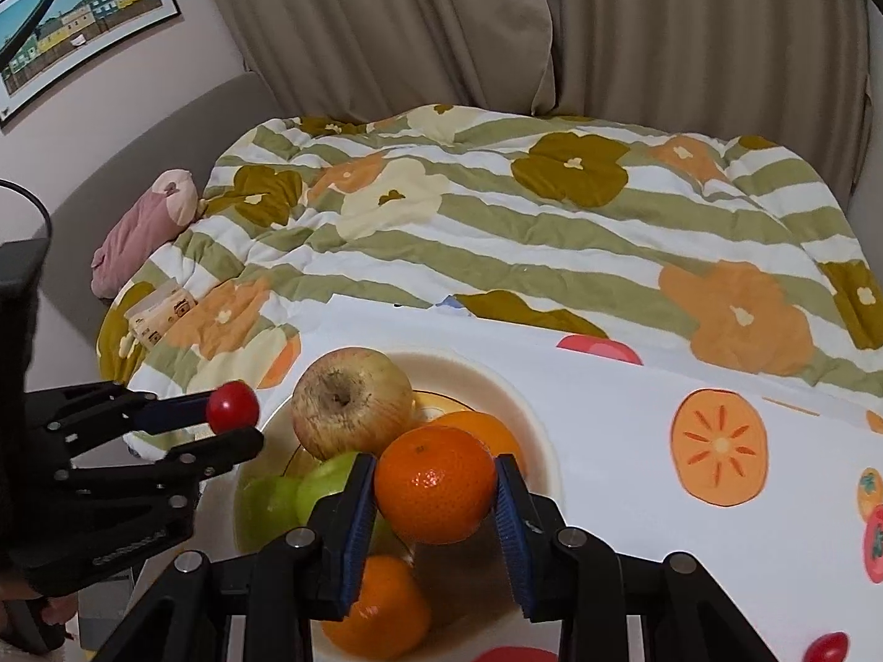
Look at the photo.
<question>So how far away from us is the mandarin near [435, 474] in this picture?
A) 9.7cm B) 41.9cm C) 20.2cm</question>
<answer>A</answer>
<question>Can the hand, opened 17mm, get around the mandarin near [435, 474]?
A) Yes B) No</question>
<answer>B</answer>
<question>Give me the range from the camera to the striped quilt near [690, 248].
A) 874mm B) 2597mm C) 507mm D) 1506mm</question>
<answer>C</answer>
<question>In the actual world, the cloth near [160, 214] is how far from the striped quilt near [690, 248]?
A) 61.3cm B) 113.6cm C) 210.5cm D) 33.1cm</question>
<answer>B</answer>
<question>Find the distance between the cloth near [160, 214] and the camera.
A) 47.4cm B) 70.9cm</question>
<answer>B</answer>
